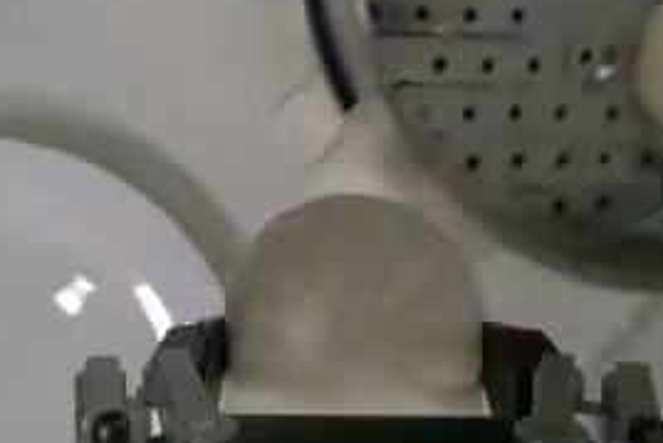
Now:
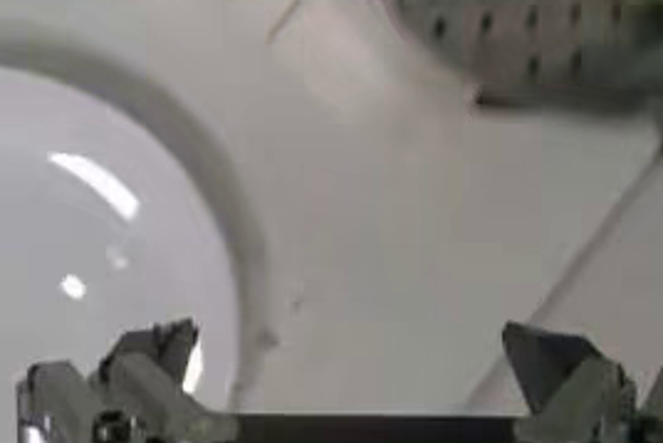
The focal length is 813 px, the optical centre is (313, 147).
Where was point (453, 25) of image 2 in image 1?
[486, 161]
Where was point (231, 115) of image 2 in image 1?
[255, 207]
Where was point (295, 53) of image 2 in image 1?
[329, 191]
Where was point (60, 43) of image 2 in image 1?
[97, 124]
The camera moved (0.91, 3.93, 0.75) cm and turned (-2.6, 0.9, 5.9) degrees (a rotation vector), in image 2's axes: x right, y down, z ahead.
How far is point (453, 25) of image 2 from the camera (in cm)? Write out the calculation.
In image 1: (486, 161)
Lens distortion: small
With the camera's turn undone = (486, 161) rotated by (2.6, -0.9, -5.9) degrees = (471, 107)
Disparity in y = 107 - 25 = 82 px
Pixels from centre = 107 - 147 = -40 px
Depth = (focal length · move down - pixels from centre · move ahead) / disparity = (813 · 3.93 - (-40) · 0.75) / 82 = (3195.09 - (-30)) / 82 = 3225.09 / 82 = 39.3 cm
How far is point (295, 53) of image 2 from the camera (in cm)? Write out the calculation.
In image 1: (329, 191)
Lens distortion: small
With the camera's turn undone = (329, 191) rotated by (2.6, -0.9, -5.9) degrees = (319, 153)
Disparity in y = 153 - 53 = 100 px
Pixels from centre = 153 - 147 = 6 px
Depth = (focal length · move down - pixels from centre · move ahead) / disparity = (813 · 3.93 - 6 · 0.75) / 100 = (3195.09 - 4.5) / 100 = 3190.59 / 100 = 31.9 cm
